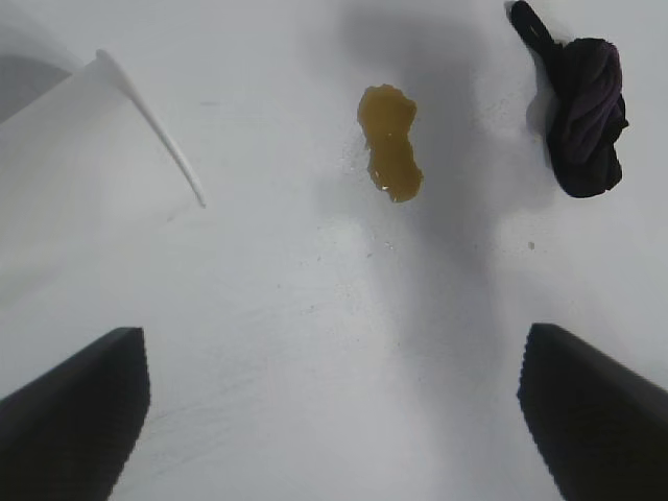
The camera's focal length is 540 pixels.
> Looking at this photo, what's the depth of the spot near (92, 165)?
About 8.8 inches.
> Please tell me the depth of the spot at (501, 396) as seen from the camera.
Close to 13.9 inches.
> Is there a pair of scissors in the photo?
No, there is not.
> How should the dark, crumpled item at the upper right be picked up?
Close the gripper gently around its thick, bunched middle and lift it slowly.
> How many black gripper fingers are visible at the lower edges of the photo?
Two fingers.
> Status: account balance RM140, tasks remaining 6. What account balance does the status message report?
The reported account balance is RM140.
